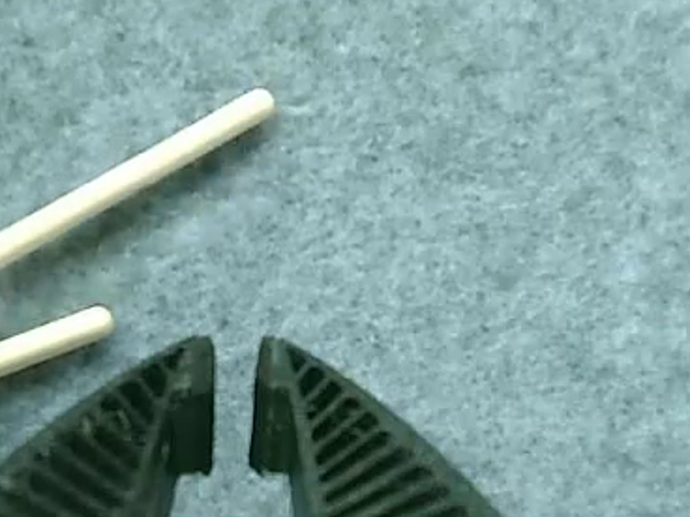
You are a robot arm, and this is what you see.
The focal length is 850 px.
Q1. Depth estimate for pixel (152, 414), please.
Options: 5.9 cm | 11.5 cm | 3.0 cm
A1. 11.5 cm

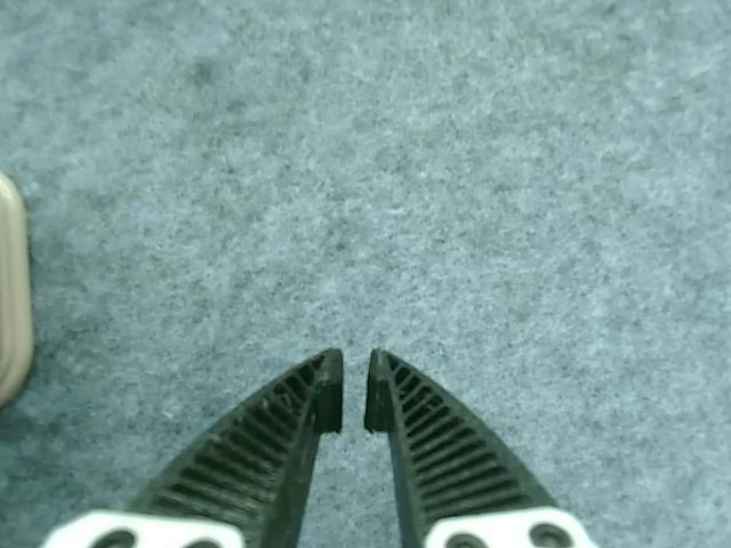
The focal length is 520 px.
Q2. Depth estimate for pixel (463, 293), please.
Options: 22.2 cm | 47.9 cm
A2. 22.2 cm

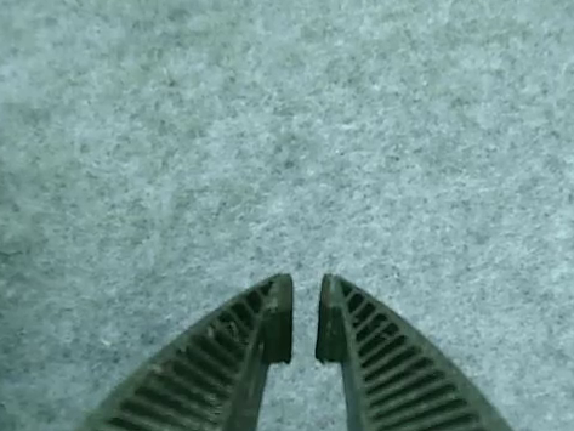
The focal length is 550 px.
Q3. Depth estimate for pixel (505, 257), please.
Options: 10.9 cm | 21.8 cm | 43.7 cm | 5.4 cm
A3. 21.8 cm

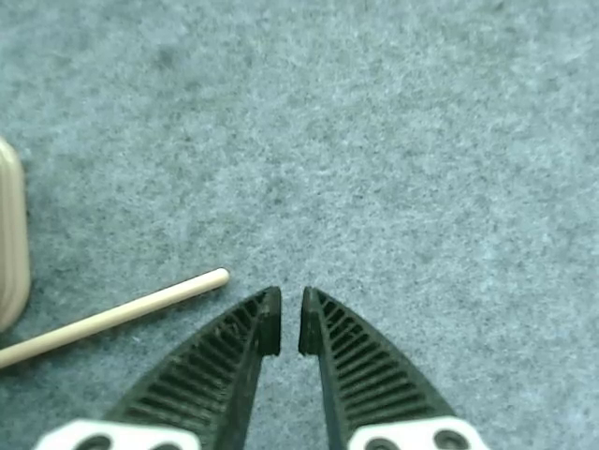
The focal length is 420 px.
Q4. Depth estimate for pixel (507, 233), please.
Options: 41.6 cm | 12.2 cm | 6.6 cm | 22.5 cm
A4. 22.5 cm

